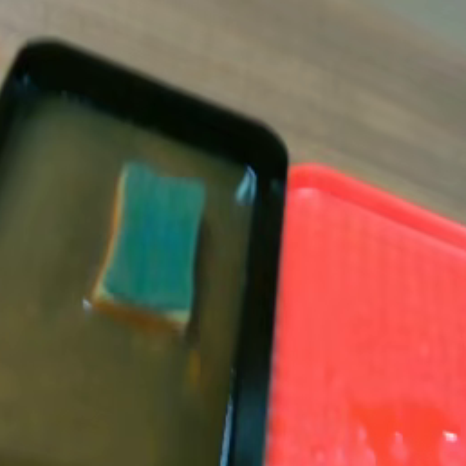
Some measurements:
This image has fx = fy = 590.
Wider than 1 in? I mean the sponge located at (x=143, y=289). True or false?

true

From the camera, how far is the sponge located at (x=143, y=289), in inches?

roughly 12.8 in

